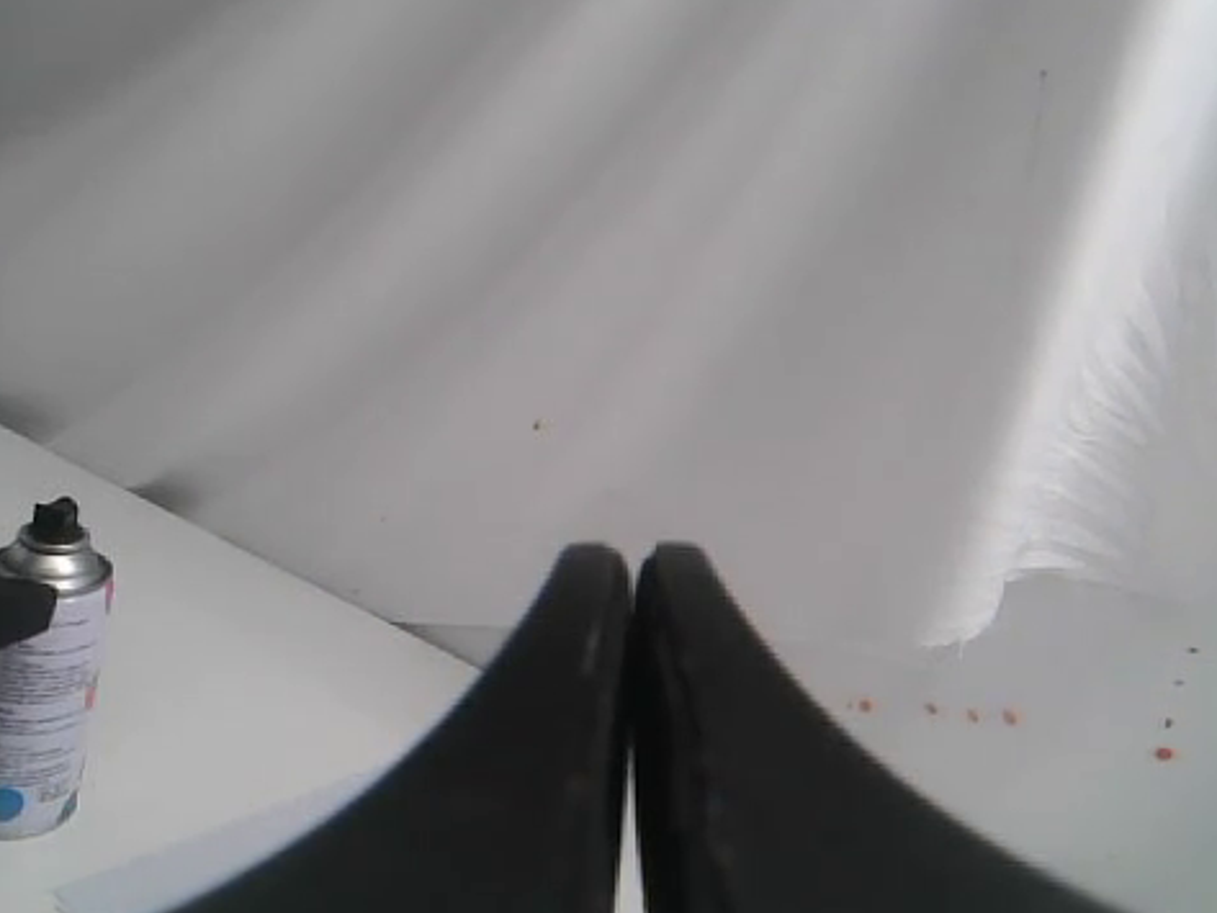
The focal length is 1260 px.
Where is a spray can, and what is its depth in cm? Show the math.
Position in the image: (29, 695)
Edges: (5, 836), (61, 499)
Size in pixels = √((61 − 5)² + (836 − 499)²) = 342 px
True size ≈ 16.9 cm
Depth = focal length × true size ÷ size in pixels = 1260 × 16.9 ÷ 342 = 62.3 cm
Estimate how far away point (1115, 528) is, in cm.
66.4
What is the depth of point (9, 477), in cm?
102.5
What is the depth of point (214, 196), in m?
0.959
